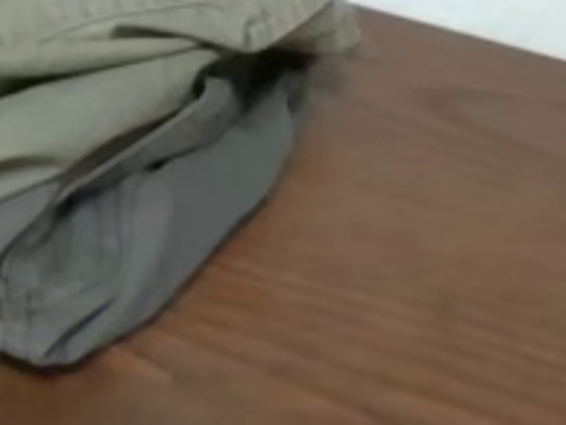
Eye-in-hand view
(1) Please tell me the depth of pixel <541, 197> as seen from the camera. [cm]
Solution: 46.8 centimeters.
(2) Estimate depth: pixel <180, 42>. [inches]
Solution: 13.8 inches.
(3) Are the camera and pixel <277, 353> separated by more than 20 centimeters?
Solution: Yep.
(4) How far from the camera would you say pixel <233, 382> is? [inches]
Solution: 12.9 inches.
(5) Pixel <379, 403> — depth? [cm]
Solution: 33.4 centimeters.
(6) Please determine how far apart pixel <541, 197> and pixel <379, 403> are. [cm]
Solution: 18.1 centimeters.
